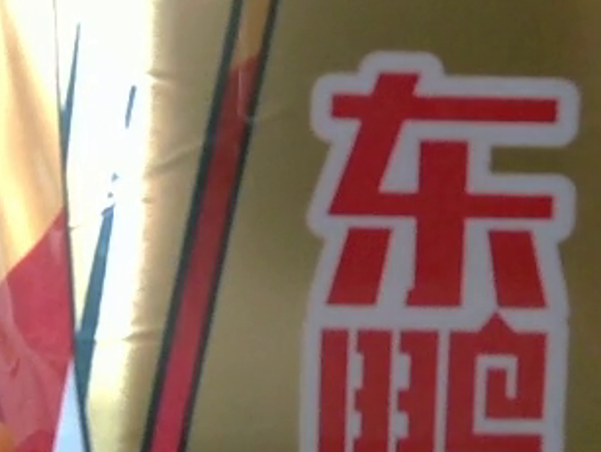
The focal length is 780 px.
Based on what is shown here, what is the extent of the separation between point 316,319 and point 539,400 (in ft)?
0.05

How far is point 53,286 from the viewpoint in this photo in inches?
2.26

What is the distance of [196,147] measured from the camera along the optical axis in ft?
0.17

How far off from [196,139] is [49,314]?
0.056 ft

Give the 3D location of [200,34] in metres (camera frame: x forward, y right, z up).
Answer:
(0.053, -0.007, 0.013)

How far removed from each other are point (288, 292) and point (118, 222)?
1.3 cm

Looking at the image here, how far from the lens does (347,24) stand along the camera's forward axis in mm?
52

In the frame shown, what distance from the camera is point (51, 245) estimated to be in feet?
0.19

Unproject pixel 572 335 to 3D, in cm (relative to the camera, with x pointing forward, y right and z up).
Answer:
(5.4, 1.9, -0.8)

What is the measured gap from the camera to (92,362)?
57mm

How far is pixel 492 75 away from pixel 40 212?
1.33 inches

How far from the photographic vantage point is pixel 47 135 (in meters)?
0.06

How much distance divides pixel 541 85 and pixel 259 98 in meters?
0.02

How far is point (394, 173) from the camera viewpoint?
0.173 ft

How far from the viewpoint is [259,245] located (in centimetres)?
5.4

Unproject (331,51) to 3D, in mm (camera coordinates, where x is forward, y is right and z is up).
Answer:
(52, 2, 12)

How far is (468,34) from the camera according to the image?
0.05 meters
